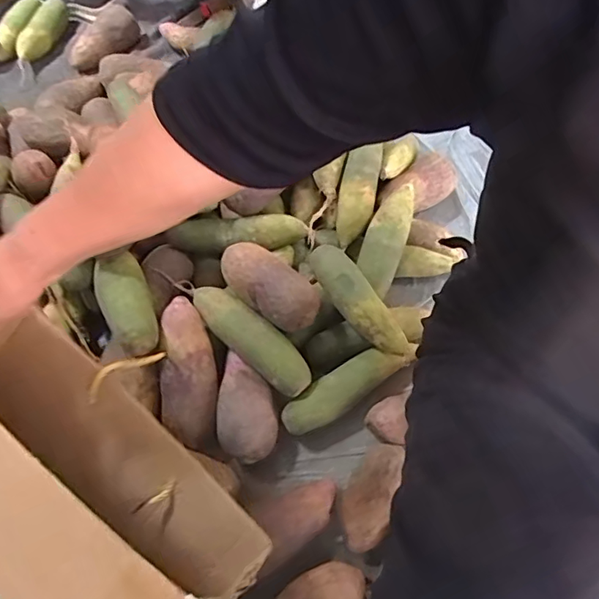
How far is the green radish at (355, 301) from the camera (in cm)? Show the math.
Edge pixels: (318, 246), (398, 356)
True size ≈ 18.8 cm
Apparent size = √((398 - 318)² + (356 - 246)²) = 136 px
Focal length ≈ 510 px
Depth = focal length · true size / apparent size = 510 · 18.8 / 136 = 70.5 cm
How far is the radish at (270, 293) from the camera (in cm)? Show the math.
Edge pixels: (224, 251), (315, 319)
True size ≈ 15.5 cm
Apparent size = √((315 - 224)² + (319 - 251)²) = 114 px
Depth = focal length · true size / apparent size = 510 · 15.5 / 114 = 69.3 cm
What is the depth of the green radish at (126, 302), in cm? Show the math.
Edge pixels: (107, 253), (146, 354)
True size ≈ 14.2 cm
Apparent size = √((146 - 107)² + (354 - 253)²) = 108 px
Depth = focal length · true size / apparent size = 510 · 14.2 / 108 = 67.1 cm
